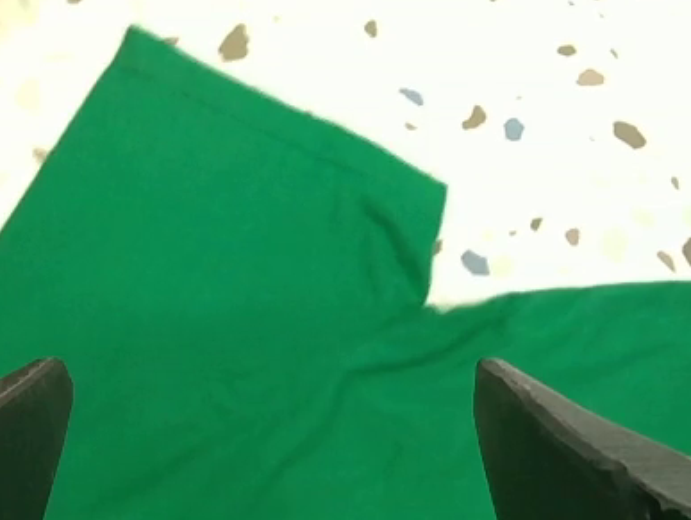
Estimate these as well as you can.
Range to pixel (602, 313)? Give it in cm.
33.7 centimetres
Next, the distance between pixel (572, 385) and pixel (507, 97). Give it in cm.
15.3 centimetres
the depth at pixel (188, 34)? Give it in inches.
13.0 inches
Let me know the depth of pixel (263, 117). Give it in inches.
12.7 inches
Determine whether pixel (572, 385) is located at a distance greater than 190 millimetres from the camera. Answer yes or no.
yes
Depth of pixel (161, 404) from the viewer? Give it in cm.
25.9 centimetres
